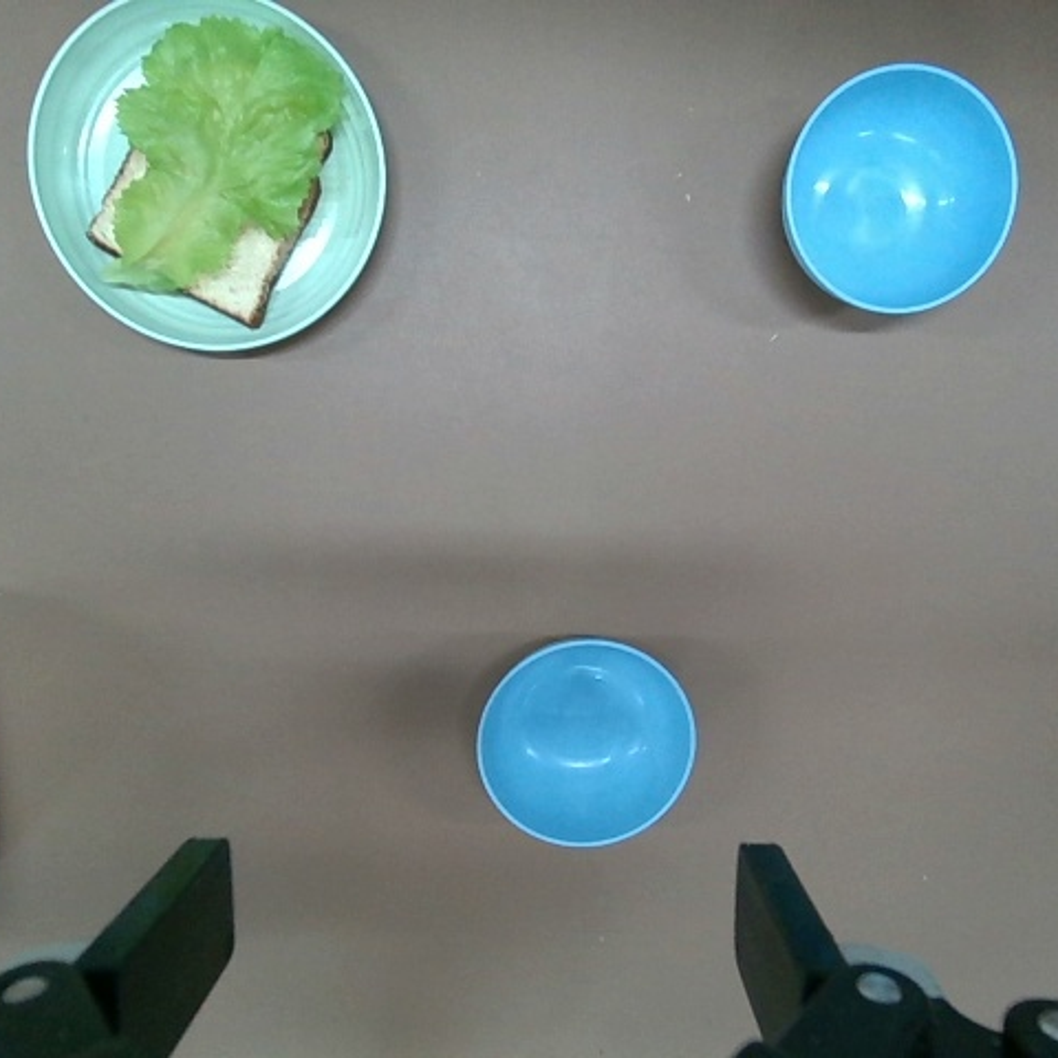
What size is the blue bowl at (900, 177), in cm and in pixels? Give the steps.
Actual size ≈ 13.6 cm
Opposite edges: (900, 65), (900, 311)
Size in pixels = 311 - 65 = 246 px
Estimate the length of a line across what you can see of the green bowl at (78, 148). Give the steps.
Actual size ≈ 19.9 cm
Opposite edges: (29, 177), (384, 177)
Size in pixels = 384 - 29 = 355 px
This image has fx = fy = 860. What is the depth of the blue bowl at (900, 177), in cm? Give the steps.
Depth = focal length * actual size / size in pixels = 860 * 13.6 / 246 = 47.5 cm
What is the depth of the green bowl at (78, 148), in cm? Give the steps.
Depth = focal length * actual size / size in pixels = 860 * 19.9 / 355 = 48.2 cm
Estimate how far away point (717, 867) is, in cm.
59.7
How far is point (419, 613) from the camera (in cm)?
55.6
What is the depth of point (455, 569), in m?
0.552
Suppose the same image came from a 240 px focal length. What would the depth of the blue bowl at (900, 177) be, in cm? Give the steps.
Depth = focal length * actual size / size in pixels = 240 * 13.6 / 246 = 13.3 cm
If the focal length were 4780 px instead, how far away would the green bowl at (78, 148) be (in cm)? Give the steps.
Depth = focal length * actual size / size in pixels = 4780 * 19.9 / 355 = 267.9 cm
